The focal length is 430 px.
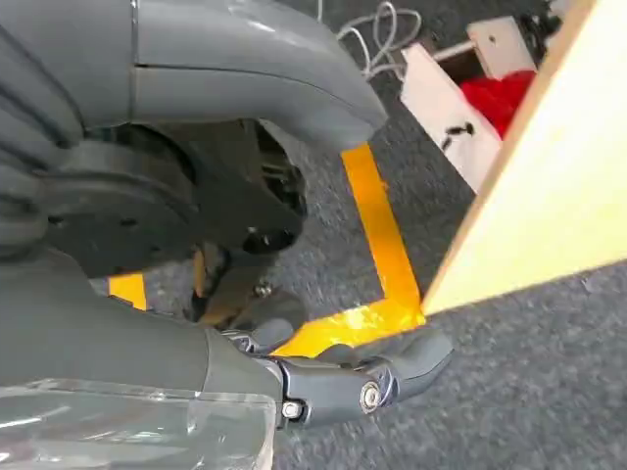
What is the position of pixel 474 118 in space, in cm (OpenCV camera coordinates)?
(28.1, -20.2, 72.3)

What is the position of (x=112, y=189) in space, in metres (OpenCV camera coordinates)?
(-0.095, -0.022, 0.206)

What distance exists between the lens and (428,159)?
2.811ft

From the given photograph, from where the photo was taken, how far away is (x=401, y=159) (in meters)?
0.862

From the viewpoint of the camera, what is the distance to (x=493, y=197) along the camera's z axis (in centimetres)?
37.0

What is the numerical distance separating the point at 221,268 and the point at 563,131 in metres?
0.333

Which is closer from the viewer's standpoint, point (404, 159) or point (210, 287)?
point (210, 287)

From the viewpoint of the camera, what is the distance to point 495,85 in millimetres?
764

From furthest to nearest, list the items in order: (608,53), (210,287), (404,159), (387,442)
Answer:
(404,159)
(387,442)
(210,287)
(608,53)

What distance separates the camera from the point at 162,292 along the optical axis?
2.505 feet

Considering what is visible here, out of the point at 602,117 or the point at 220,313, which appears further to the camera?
the point at 220,313

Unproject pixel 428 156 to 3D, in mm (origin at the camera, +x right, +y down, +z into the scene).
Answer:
(237, -162, 860)

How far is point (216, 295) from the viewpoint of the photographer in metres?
0.506

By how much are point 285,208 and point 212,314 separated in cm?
27.4

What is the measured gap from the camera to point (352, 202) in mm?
829

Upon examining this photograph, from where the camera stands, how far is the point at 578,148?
12.86 inches

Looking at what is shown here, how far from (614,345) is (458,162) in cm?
42.5

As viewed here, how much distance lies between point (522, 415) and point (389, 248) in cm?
35.1

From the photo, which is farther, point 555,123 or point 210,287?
point 210,287

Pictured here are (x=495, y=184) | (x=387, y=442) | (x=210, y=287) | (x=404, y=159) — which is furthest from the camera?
(x=404, y=159)

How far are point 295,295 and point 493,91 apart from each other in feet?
1.689

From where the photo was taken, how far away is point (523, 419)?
2.107ft

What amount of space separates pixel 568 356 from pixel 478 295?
18.1 cm
